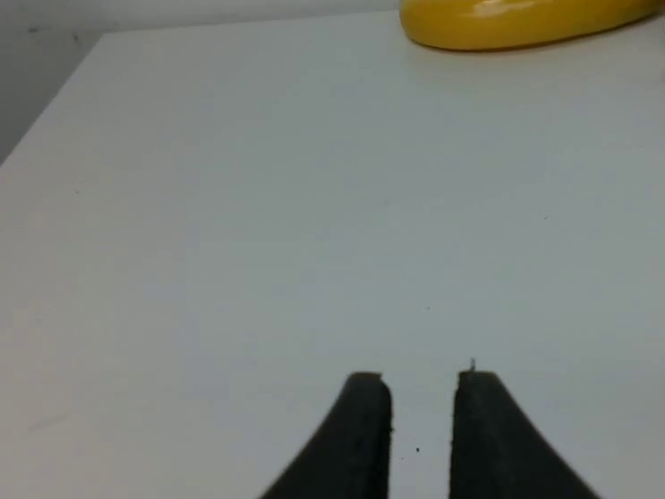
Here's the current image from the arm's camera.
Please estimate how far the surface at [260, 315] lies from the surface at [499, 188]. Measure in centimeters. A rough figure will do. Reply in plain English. That's roughly 14 centimeters.
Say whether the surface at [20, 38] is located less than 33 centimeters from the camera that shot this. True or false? False.
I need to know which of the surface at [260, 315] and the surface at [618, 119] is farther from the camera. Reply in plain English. The surface at [618, 119], by depth.
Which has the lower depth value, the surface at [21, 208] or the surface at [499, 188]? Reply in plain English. the surface at [499, 188]
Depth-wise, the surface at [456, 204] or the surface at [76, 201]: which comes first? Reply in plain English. Looks like the surface at [456, 204].
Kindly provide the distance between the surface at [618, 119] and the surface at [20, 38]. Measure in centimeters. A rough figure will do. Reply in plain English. About 51 centimeters, straight-line.
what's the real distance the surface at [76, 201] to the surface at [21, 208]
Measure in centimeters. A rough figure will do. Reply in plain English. 3 centimeters or so.
